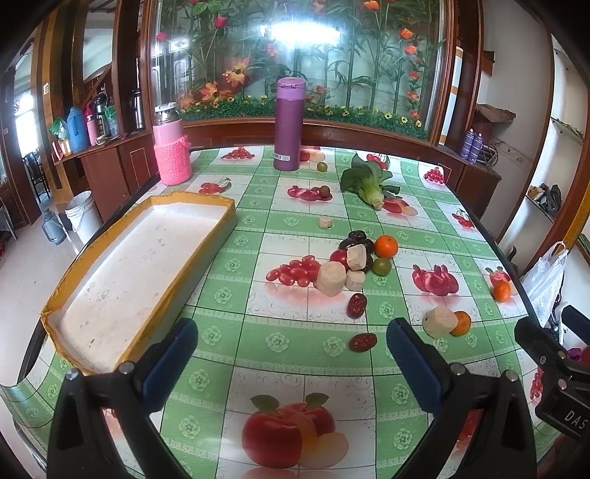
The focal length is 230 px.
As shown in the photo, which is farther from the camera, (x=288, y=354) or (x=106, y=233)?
(x=106, y=233)

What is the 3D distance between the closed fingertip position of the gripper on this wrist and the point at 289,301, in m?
0.12

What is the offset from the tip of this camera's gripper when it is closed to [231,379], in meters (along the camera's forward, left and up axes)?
(0.050, 0.056, -0.081)

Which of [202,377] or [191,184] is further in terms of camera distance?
[191,184]

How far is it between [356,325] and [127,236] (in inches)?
14.67

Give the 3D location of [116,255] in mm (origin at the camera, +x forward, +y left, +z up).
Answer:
(277, 274, -3)

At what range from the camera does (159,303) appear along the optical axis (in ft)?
0.58

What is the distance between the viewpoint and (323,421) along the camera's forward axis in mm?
156

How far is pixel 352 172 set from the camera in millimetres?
401

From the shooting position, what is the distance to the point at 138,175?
1.17 metres

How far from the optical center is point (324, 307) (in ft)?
0.81

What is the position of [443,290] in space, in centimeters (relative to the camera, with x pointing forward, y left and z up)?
(27.1, -21.8, -5.3)

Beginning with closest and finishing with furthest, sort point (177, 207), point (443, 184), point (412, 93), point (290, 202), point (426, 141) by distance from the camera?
point (177, 207), point (290, 202), point (443, 184), point (412, 93), point (426, 141)

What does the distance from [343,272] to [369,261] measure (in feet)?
0.17

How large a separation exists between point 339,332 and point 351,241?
127 millimetres

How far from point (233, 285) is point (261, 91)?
4.082ft

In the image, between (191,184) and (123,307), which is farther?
(191,184)

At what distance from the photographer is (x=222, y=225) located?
0.29m

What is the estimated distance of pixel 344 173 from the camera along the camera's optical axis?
39.9cm

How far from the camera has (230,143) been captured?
1.17m

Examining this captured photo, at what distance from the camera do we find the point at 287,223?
35.5cm

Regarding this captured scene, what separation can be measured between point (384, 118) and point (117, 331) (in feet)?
4.88

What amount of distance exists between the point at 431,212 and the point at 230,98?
1198mm

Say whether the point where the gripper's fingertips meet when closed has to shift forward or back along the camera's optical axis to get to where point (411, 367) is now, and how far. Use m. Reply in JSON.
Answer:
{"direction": "back", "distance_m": 0.053}

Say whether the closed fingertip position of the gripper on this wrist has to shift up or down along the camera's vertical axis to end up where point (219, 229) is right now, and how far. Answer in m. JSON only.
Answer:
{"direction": "up", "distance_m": 0.066}

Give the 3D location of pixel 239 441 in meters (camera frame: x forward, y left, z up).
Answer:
(0.138, 0.044, -0.157)

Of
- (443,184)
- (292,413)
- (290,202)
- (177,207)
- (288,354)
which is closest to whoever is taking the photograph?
(292,413)
